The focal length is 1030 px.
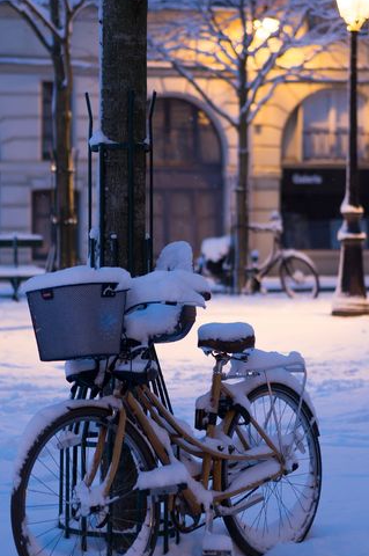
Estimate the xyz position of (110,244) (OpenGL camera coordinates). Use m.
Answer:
(-0.33, 0.15, -4.55)

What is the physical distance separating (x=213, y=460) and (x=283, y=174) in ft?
69.1

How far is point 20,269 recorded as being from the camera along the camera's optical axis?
55.8 ft

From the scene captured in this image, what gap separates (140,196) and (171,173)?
1998cm

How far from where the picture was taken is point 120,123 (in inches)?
180

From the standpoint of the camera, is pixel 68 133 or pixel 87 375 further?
pixel 68 133

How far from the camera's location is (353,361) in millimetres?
9807

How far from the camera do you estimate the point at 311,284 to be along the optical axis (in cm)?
1819

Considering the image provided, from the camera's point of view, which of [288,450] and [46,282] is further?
[288,450]

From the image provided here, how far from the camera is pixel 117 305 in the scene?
373cm

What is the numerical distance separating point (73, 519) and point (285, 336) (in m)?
7.83

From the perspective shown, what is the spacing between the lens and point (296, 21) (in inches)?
946

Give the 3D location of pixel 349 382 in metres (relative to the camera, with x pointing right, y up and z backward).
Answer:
(1.38, -0.88, -8.60)

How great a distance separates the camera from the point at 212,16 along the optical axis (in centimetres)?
2112

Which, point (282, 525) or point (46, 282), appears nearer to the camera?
point (46, 282)

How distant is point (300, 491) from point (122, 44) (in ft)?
7.03

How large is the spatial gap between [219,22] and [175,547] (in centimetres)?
2111

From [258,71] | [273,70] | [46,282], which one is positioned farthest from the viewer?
[273,70]

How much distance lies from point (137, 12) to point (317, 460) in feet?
7.07

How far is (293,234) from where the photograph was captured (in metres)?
25.1

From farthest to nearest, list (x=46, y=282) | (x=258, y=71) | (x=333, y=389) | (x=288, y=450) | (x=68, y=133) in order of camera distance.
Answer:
(x=258, y=71)
(x=68, y=133)
(x=333, y=389)
(x=288, y=450)
(x=46, y=282)

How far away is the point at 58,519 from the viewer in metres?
4.04

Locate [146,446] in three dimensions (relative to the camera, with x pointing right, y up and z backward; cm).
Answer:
(-14, -63, -390)
